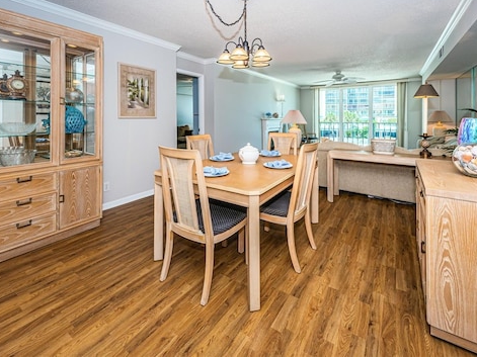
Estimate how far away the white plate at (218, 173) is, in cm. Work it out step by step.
Edges: (203, 172), (228, 172)
Physical size ≈ 18.8 cm
Size in the image = 228 - 203 = 25 px
Focal length ≈ 260 px
Distance from the camera = focal length * physical size / size in the image = 260 * 18.8 / 25 = 195.5 cm
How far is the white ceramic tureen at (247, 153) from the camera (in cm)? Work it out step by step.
Edges: (248, 142), (248, 164)
Physical size ≈ 20.2 cm
Size in the image = 164 - 142 = 22 px
Distance from the camera = focal length * physical size / size in the image = 260 * 20.2 / 22 = 238.7 cm
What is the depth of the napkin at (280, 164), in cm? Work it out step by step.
Edges: (265, 164), (291, 163)
Physical size ≈ 22.4 cm
Size in the image = sqrt((291 - 265)^2 + (164 - 163)^2) = 26 px
Distance from the camera = focal length * physical size / size in the image = 260 * 22.4 / 26 = 224.0 cm
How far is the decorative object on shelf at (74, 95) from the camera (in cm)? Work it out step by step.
Edges: (65, 95), (83, 94)
Physical size ≈ 18.4 cm
Size in the image = sqrt((83 - 65)^2 + (95 - 94)^2) = 18 px
Distance from the camera = focal length * physical size / size in the image = 260 * 18.4 / 18 = 265.8 cm
